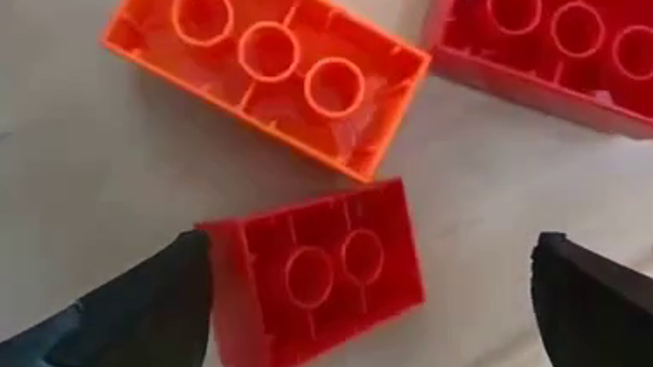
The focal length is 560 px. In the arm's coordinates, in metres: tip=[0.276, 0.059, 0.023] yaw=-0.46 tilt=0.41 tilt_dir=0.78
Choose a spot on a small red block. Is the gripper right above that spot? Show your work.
Small red block: pixel (315, 266)
Spot straight below the gripper: (358, 247)
Offset right in the image: about -0.011 m
Offset up in the image: about -0.003 m
Image right, in the arm's axes = (cos(yaw), sin(yaw)) = (cos(-0.46), sin(-0.46)) = (0.896, -0.444)
Image up, in the arm's axes = (-sin(yaw), cos(yaw)) = (0.444, 0.896)
Move = offset right * image right + offset up * image up = -0.011 * (0.896, -0.444) + (-0.003) * (0.444, 0.896) = (-0.011, 0.002) m
Goal = tip + move = (0.276, 0.059) + (-0.011, 0.002) = (0.265, 0.061) m
Distance to move = sqrt((-0.011)^2 + 0.002^2) = 0.011 m
Lined up (within 0.02 m)? 0.011 < 0.02, so yes
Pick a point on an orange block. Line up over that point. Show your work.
Orange block: pixel (268, 49)
Spot straight below the gripper: (358, 247)
Offset right in the image: about -0.020 m
Offset up in the image: about 0.044 m
Image right, in the arm's axes = (cos(yaw), sin(yaw)) = (cos(-0.46), sin(-0.46)) = (0.896, -0.444)
Image up, in the arm's axes = (-sin(yaw), cos(yaw)) = (0.444, 0.896)
Move = offset right * image right + offset up * image up = -0.020 * (0.896, -0.444) + 0.044 * (0.444, 0.896) = (0.002, 0.048) m
Goal = tip + move = (0.276, 0.059) + (0.002, 0.048) = (0.278, 0.107) m
Distance to move = sqrt(0.002^2 + 0.048^2) = 0.048 m
Lined up before the move (within 0.02 m)? 0.048 >= 0.02, so no
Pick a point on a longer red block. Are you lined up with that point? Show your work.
Longer red block: pixel (570, 21)
Spot straight below the gripper: (358, 247)
Offset right in the image: about 0.051 m
Offset up in the image: about 0.052 m
Image right, in the arm's axes = (cos(yaw), sin(yaw)) = (cos(-0.46), sin(-0.46)) = (0.896, -0.444)
Image up, in the arm's axes = (-sin(yaw), cos(yaw)) = (0.444, 0.896)
Move = offset right * image right + offset up * image up = 0.051 * (0.896, -0.444) + 0.052 * (0.444, 0.896) = (0.069, 0.024) m
Goal = tip + move = (0.276, 0.059) + (0.069, 0.024) = (0.345, 0.083) m
Distance to move = sqrt(0.069^2 + 0.024^2) = 0.073 m
Lined up (within 0.02 m)? 0.073 >= 0.02, so no
